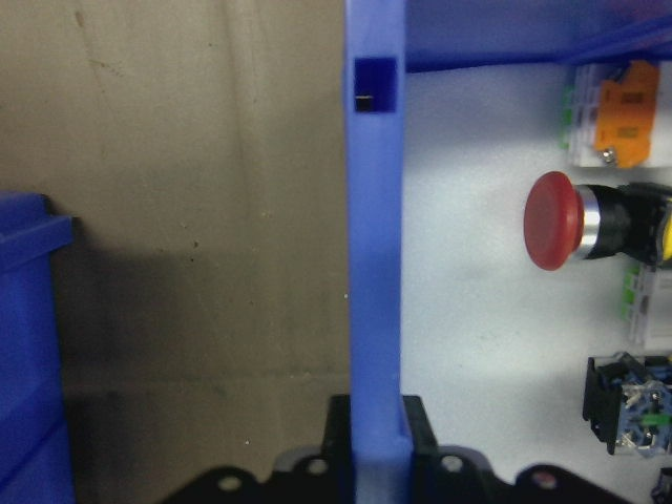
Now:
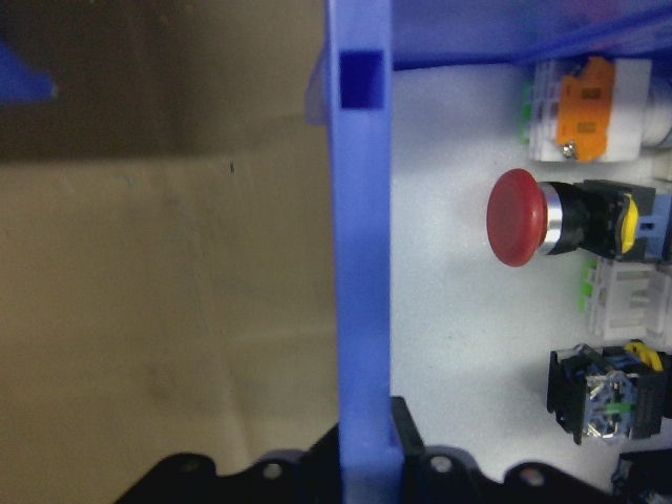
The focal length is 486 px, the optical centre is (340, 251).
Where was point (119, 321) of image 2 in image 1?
out of view
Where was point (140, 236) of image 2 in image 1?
out of view
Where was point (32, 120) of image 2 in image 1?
out of view
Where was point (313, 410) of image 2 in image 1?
out of view
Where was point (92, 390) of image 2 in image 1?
out of view
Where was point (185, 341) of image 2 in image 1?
out of view
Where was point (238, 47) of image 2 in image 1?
out of view
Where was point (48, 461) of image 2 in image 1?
out of view
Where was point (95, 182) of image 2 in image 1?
out of view
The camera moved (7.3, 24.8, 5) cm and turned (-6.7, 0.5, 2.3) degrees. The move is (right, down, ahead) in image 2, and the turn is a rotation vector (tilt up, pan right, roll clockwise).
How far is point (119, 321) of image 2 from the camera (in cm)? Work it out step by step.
In image 1: out of view, so can't triangulate
Depth ≈ 31.7 cm
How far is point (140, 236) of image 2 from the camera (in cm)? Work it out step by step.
In image 1: out of view, so can't triangulate
Depth ≈ 29.6 cm
